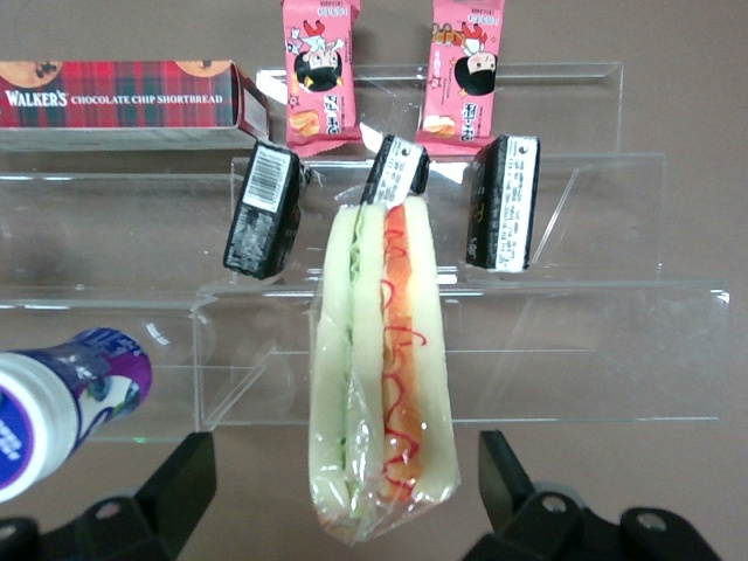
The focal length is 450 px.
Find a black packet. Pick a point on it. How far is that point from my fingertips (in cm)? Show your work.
Where the fingertips would meet: pixel (350, 435), depth ≈ 15.5 cm
Black packet: pixel (507, 164), depth ≈ 24.3 cm
Forward = object depth − fingertip depth = 24.3 − 15.5 = 8.8 cm
Right of the fingertips ≈ 7.9 cm
Down from the fingertips ≈ -11.7 cm
Straight-line distance = √(forward² + right² + down²) = √(8.8² + 7.9² + (-11.7)²) = 16.6 cm
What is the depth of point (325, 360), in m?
0.173
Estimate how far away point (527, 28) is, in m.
0.374
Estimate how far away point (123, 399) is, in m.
0.222
